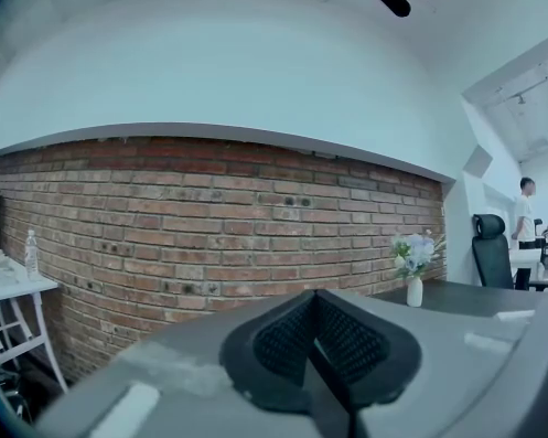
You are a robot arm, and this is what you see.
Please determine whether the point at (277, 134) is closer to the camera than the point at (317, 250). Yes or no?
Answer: yes
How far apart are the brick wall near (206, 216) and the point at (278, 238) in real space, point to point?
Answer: It's about 0.288 metres.
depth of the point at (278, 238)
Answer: Depth: 0.657 metres.
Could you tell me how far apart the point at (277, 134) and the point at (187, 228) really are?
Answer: Close to 0.487 metres.
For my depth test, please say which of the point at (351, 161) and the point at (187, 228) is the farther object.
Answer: It would be the point at (351, 161).
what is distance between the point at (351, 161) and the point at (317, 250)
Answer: Best guess: 0.471 metres.
